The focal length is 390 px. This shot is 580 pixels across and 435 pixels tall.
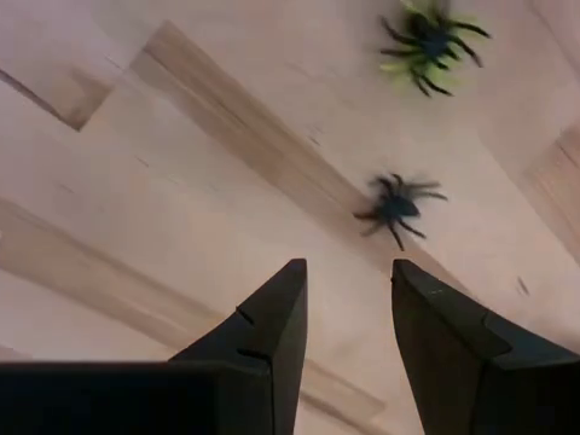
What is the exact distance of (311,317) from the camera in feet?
0.543

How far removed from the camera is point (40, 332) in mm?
152

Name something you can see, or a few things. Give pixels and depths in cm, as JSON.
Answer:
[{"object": "black spider", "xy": [399, 207], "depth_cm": 14.7}]

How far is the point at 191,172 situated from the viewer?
132 millimetres

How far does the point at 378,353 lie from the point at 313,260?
63mm

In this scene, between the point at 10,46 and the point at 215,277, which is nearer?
the point at 10,46

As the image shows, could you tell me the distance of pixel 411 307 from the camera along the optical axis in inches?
3.41

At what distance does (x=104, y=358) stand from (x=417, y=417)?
6.19 inches

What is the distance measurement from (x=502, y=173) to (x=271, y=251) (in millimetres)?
94

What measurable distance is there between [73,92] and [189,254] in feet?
0.205

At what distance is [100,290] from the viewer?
147 millimetres

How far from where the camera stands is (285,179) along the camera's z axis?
0.137 meters

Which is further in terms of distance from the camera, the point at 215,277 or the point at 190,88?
the point at 215,277

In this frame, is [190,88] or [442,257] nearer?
[190,88]

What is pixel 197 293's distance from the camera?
0.153 metres

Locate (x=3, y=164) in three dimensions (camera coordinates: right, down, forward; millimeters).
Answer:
(-86, -16, 124)

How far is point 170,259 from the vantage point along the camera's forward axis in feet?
0.476

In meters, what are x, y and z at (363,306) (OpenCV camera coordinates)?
(0.032, 0.038, 0.166)
